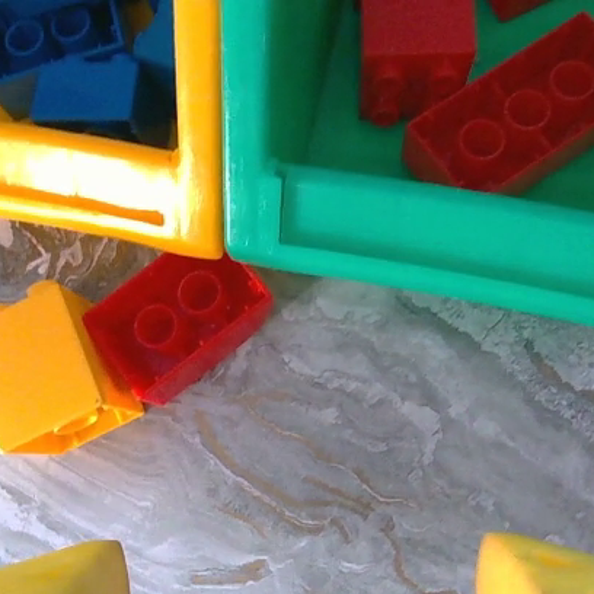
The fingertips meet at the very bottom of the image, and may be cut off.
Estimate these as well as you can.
**Question:** Camera-to-shiny green bin near (454, 240) range? Measure in millimeters.
**Answer:** 138 mm

**Question:** what's the side-to-side gap from the fingers to the shiny green bin near (454, 240)
Measure in millimeters.
**Answer:** 38 mm to the right

**Question:** From the hand camera, give the shiny green bin near (454, 240)'s vertical offset from the gripper centerline. Measure in millimeters.
**Answer:** 37 mm up

